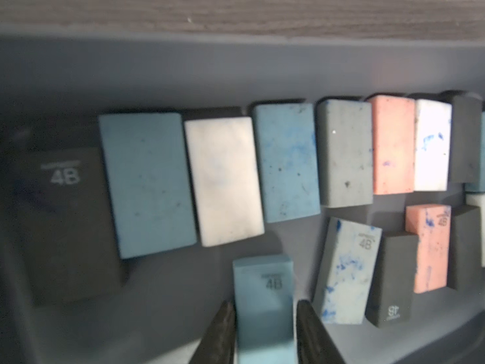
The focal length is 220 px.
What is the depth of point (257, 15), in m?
0.093
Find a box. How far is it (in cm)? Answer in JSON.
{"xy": [145, 307], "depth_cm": 8.6}
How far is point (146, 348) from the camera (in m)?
0.088
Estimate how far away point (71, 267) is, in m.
0.069
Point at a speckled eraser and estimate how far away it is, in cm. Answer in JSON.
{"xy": [347, 270], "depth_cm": 10.1}
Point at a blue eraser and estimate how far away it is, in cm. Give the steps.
Position in the image: (263, 314)
Endpoints: (236, 317), (293, 314)
Size in the image = sqrt((293 - 236)^2 + (317 - 314)^2) = 57 px
Actual size ≈ 2.3 cm
Distance from the camera = focal length * actual size / size in the image = 220 * 2.3 / 57 = 8.9 cm
